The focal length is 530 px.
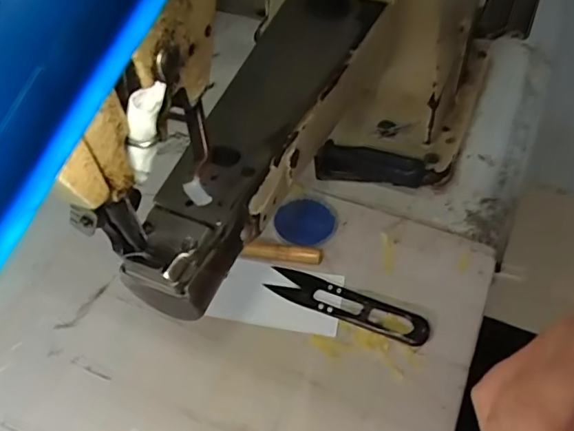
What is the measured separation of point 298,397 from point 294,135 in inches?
6.79

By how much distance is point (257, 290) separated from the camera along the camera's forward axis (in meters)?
0.39

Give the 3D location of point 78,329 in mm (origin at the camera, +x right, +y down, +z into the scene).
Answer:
(-146, 80, 369)

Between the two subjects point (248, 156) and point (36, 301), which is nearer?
point (248, 156)

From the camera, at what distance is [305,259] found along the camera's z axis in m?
0.40

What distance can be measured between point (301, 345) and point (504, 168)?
0.25 m

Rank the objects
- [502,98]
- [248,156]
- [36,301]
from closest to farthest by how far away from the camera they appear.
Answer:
1. [248,156]
2. [36,301]
3. [502,98]

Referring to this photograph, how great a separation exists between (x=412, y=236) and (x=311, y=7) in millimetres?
187

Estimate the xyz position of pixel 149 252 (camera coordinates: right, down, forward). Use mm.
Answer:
(-61, 16, 232)

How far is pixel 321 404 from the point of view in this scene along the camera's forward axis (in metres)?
0.34

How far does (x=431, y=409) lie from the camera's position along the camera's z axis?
13.47 inches

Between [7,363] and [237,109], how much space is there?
234mm

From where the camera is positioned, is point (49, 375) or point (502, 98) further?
point (502, 98)

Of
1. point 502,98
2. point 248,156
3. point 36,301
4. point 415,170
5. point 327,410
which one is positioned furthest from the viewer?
point 502,98

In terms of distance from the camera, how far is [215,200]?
0.832 ft

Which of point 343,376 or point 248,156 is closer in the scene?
point 248,156

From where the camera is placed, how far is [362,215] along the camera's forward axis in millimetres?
428

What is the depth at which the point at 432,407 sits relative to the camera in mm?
343

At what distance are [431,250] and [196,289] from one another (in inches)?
8.89

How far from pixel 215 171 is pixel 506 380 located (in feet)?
0.52

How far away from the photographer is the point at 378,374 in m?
0.35

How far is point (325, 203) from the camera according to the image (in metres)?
0.43

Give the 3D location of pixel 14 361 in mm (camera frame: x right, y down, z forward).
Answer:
(-184, 98, 356)
